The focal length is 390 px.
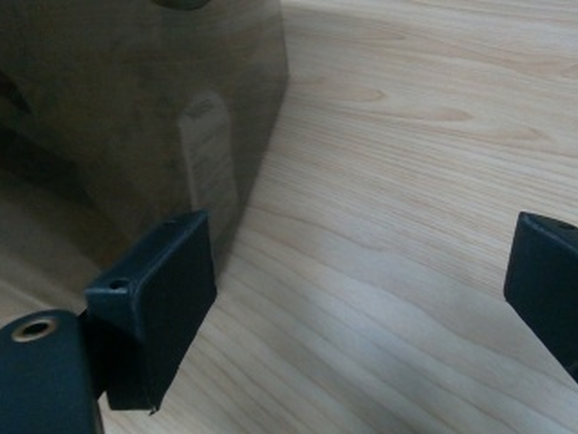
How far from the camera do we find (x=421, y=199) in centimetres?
17.1

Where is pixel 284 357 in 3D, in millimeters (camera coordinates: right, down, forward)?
(-1, 50, 141)

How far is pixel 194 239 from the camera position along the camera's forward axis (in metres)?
0.089

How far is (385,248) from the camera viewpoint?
0.160m

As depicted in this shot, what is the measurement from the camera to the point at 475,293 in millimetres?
139

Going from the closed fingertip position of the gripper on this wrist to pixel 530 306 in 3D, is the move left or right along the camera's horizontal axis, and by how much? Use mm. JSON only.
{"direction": "right", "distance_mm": 38}

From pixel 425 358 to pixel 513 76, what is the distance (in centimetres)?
17.1

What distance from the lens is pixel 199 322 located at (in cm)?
9.2

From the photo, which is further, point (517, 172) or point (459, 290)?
point (517, 172)

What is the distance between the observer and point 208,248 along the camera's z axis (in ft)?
0.319

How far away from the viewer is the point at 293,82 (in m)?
0.249

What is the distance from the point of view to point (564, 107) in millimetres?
188

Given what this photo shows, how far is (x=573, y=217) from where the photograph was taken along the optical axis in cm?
15.0

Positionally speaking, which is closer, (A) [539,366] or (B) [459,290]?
(A) [539,366]

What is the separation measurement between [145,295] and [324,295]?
94 millimetres

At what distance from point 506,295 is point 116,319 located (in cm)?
8.8

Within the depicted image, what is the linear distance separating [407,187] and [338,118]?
64mm

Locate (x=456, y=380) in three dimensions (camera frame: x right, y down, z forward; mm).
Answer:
(55, 53, 124)

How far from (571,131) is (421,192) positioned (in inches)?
3.23

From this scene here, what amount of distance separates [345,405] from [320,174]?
10.7 centimetres

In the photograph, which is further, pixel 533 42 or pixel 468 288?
pixel 533 42

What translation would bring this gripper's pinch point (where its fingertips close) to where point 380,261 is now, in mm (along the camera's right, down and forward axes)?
(19, 11, 45)

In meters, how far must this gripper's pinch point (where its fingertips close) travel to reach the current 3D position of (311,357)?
0.052

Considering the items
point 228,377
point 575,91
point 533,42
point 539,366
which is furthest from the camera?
point 533,42

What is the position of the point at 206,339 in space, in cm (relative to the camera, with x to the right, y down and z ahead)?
(-3.1, 4.6, 15.2)

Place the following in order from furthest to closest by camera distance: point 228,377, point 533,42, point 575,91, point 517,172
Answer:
point 533,42
point 575,91
point 517,172
point 228,377

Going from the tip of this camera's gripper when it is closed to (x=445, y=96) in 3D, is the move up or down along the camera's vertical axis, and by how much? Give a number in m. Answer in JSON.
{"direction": "up", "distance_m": 0.074}
